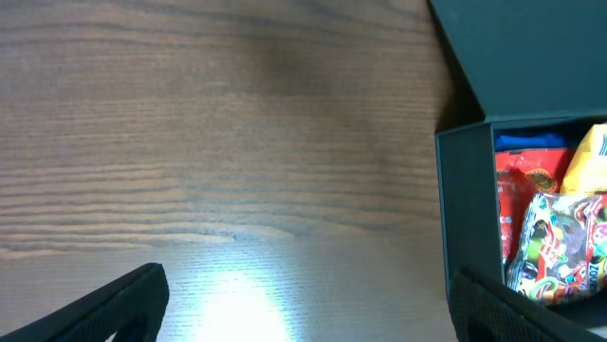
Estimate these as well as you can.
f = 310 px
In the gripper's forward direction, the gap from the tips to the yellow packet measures 17 centimetres.
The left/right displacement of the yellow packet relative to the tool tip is 25 centimetres right.
